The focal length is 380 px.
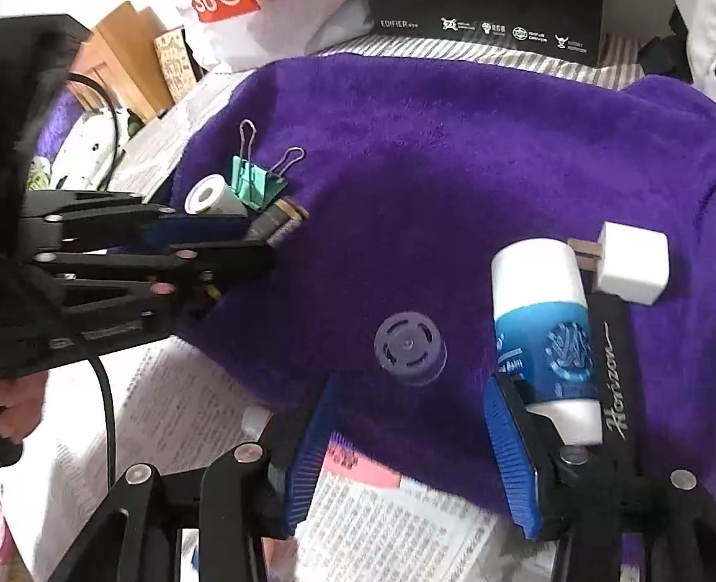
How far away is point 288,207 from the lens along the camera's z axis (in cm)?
19.0

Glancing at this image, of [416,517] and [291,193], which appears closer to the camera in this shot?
[416,517]

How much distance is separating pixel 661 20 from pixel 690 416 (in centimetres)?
33.7

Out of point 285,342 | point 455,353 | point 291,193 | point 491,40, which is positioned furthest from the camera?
point 491,40

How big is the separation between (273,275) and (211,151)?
0.118 meters

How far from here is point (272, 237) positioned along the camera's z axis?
0.187m

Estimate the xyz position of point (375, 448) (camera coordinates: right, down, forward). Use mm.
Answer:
(5, 52, 118)

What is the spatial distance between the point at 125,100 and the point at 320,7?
0.881 m

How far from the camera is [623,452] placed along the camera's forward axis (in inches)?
4.10

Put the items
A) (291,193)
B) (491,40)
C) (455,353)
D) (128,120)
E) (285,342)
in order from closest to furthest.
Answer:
1. (455,353)
2. (285,342)
3. (291,193)
4. (491,40)
5. (128,120)

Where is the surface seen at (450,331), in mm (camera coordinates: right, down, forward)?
(40, 17, 160)

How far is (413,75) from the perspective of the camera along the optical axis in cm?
21.6

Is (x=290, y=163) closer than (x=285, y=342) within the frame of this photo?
No

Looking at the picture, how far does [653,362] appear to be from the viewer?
0.399 ft

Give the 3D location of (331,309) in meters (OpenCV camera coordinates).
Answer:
(-0.013, 0.009, 0.184)

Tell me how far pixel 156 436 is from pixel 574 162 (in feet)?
0.932

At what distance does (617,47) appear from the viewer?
0.733 feet

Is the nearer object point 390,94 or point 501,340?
point 501,340

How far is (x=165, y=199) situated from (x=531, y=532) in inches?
10.67

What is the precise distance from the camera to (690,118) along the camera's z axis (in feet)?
0.417

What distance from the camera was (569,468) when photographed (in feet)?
0.213

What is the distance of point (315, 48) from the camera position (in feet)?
1.060

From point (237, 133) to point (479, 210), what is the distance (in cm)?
18.8
